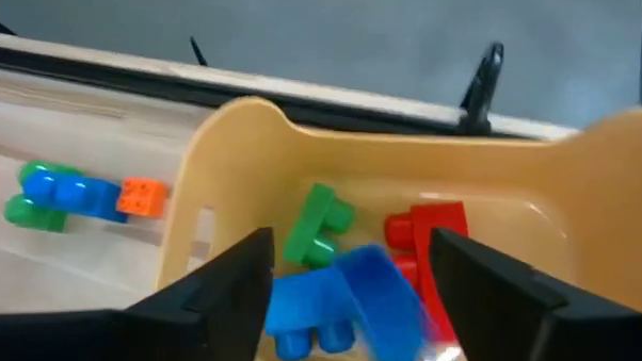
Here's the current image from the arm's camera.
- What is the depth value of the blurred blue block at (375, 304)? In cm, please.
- 20.5cm
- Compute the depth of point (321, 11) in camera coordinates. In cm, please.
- 131.1cm
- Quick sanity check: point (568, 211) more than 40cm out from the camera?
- no
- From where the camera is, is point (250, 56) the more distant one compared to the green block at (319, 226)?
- yes
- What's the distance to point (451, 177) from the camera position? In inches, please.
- 10.5in
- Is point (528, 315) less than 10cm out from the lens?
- yes
